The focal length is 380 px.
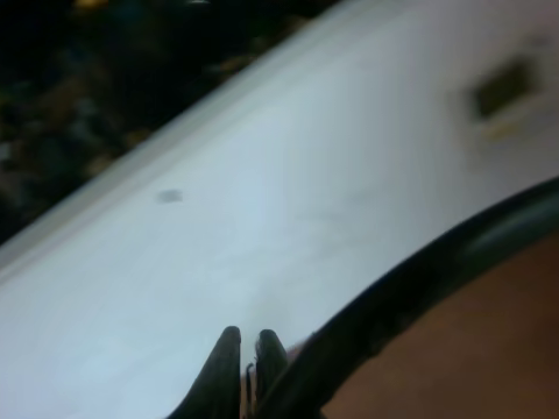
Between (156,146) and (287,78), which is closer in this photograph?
(287,78)

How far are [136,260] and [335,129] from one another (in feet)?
1.021

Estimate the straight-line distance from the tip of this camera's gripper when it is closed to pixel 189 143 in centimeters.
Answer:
38.0

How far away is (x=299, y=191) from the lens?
496mm

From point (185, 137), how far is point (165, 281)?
0.680 ft

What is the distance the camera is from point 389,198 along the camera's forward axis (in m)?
0.525

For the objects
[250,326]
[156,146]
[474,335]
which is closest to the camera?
[156,146]

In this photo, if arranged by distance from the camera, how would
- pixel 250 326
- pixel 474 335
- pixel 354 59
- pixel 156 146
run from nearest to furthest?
pixel 354 59
pixel 156 146
pixel 474 335
pixel 250 326

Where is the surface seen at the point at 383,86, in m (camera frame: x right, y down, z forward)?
(0.121, -0.144, 0.450)

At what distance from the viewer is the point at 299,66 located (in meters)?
0.430

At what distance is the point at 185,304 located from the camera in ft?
1.801

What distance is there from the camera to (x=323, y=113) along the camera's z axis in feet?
1.483

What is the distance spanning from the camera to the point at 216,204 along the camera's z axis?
482mm

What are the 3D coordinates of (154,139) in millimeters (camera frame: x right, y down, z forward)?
(-159, -89, 470)

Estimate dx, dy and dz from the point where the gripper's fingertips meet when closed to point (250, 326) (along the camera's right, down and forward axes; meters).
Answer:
(-0.039, 0.149, 0.498)

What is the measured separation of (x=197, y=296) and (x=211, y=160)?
211mm

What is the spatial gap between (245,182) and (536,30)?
37.5 centimetres

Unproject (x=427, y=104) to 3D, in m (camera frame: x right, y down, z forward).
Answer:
(0.179, -0.128, 0.469)

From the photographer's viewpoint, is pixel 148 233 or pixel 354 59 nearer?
pixel 354 59

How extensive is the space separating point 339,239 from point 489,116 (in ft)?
0.798

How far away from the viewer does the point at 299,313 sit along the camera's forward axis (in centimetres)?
59.6

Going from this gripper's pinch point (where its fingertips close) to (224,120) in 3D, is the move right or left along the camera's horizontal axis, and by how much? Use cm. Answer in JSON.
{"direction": "left", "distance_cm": 5.9}

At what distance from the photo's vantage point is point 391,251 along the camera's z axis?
0.571 meters

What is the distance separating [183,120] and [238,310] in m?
0.291

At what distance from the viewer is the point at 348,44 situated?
1.391 ft

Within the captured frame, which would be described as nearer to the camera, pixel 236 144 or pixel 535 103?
pixel 236 144

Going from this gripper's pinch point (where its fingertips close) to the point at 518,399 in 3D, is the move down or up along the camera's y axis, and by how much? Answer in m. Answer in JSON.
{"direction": "down", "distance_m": 0.171}
